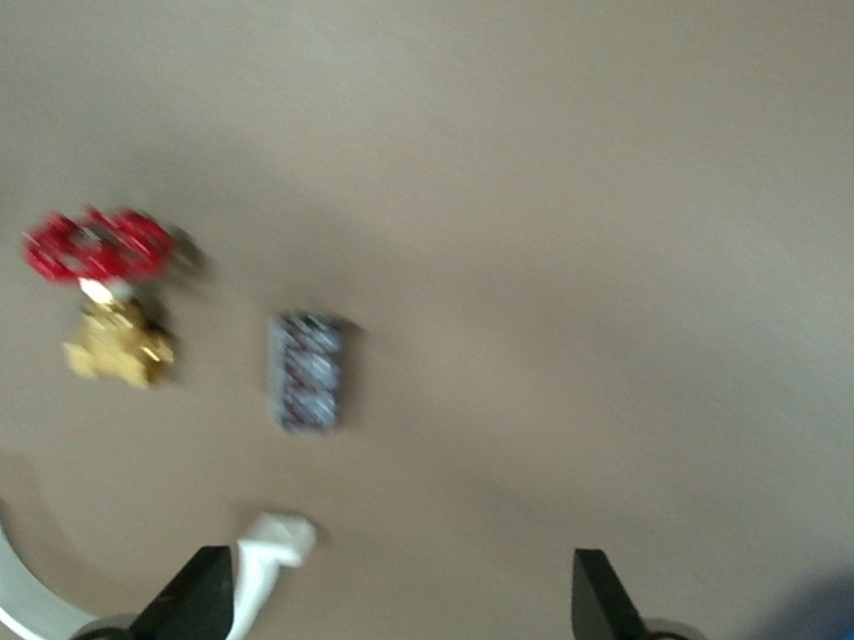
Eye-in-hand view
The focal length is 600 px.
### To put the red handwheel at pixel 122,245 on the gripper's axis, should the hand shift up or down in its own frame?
Up

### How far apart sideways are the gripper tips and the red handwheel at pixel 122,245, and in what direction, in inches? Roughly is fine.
Left: 4 in

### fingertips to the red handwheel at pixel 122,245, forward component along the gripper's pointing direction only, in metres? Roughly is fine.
0.08 m

